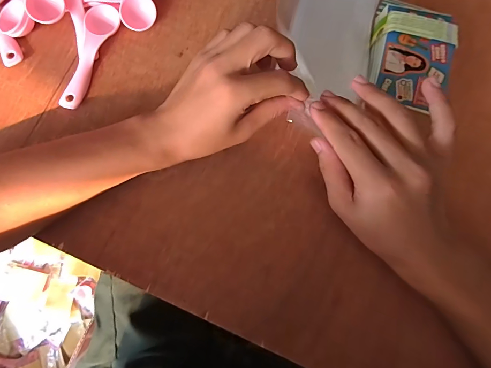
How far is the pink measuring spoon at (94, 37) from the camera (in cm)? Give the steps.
Edges: (105, 4), (73, 109)
Physical size across the line of sight ≈ 11.3 cm
Apparent size = √((105 - 73)² + (109 - 4)²) = 110 px
Focal length ≈ 310 px
Depth = focal length × physical size / apparent size = 310 × 11.3 / 110 = 31.8 cm
